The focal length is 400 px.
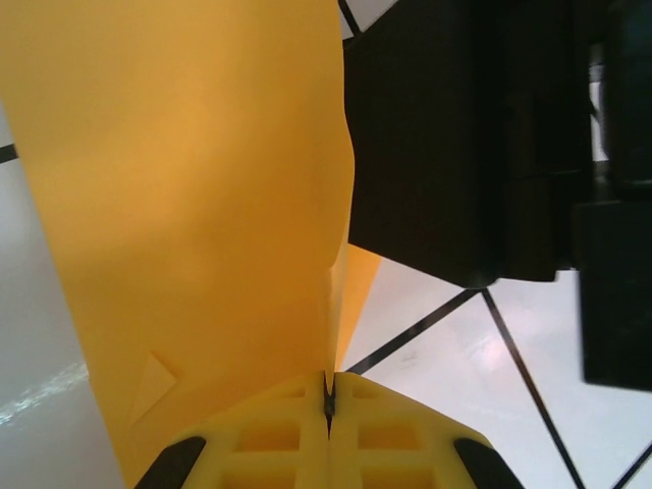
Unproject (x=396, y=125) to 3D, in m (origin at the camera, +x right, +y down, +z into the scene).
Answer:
(0.015, -0.024, 0.081)

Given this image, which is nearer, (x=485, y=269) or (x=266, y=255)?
(x=485, y=269)

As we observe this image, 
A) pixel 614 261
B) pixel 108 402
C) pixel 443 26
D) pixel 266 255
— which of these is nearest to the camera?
pixel 614 261

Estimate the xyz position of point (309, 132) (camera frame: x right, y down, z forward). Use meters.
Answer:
(-0.005, -0.038, 0.135)

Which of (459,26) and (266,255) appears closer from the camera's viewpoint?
(459,26)

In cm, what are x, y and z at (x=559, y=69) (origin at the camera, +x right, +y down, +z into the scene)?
(4.0, -3.0, 6.8)

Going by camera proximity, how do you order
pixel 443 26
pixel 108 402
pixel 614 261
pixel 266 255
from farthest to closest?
pixel 266 255, pixel 108 402, pixel 443 26, pixel 614 261

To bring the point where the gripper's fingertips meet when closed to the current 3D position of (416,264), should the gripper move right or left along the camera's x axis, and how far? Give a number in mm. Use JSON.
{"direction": "right", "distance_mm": 18}

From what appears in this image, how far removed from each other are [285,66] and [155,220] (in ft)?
0.218

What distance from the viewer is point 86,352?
0.104 m

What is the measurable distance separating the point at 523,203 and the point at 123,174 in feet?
0.330

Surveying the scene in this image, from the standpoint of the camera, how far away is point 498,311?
0.495ft

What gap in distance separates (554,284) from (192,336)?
0.140m

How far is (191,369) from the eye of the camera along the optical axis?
0.371ft

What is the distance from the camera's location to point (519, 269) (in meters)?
0.077

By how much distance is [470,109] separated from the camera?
0.072 meters

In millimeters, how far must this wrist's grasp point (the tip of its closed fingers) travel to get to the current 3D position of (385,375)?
43

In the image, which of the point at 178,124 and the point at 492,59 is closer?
the point at 492,59

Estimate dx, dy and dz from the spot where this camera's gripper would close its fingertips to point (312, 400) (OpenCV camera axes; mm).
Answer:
(-4, -5, -17)

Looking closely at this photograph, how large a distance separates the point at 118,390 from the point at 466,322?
0.372ft

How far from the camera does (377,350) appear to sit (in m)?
0.132

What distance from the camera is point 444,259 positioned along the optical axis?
0.080 meters

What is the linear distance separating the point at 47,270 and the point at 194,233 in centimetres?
3.8

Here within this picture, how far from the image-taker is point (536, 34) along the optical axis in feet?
0.227

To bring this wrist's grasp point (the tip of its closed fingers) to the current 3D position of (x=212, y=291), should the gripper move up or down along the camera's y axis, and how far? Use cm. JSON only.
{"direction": "up", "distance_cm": 2.1}

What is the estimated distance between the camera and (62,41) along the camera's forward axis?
11.1cm

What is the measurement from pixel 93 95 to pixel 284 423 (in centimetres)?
10.2
